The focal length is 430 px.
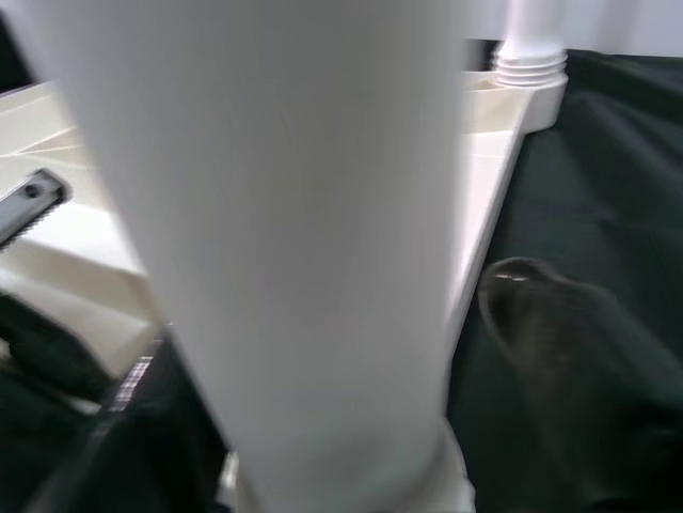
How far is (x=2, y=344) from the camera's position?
14.7 centimetres

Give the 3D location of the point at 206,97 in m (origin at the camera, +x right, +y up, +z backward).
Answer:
(-0.014, 0.016, -0.045)

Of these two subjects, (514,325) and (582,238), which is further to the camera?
(582,238)

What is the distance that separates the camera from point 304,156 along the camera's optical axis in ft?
0.15

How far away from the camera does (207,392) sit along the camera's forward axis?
6.3 cm

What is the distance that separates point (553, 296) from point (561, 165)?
0.29 metres

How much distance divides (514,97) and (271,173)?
1.076 ft

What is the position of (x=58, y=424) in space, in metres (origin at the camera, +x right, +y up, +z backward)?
(-0.090, -0.055, -0.136)

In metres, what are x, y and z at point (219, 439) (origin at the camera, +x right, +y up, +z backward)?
(-0.018, -0.028, -0.063)

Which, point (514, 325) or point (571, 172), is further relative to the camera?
point (571, 172)

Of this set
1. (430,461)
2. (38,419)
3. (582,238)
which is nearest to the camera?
(430,461)

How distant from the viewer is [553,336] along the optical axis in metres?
0.07

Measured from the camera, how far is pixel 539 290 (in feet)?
0.26

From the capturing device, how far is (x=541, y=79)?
0.33m

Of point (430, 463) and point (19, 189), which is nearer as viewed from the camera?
point (430, 463)

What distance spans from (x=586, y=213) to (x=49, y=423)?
0.29 m

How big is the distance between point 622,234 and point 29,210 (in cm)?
29.6

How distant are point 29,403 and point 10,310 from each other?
3.3 cm

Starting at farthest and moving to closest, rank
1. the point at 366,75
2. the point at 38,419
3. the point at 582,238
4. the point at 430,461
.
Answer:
the point at 582,238 > the point at 38,419 > the point at 430,461 > the point at 366,75

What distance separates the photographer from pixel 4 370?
0.463ft

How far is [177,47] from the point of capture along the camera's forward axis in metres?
0.04

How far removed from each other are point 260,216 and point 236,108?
12 mm

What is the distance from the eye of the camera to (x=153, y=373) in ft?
0.20
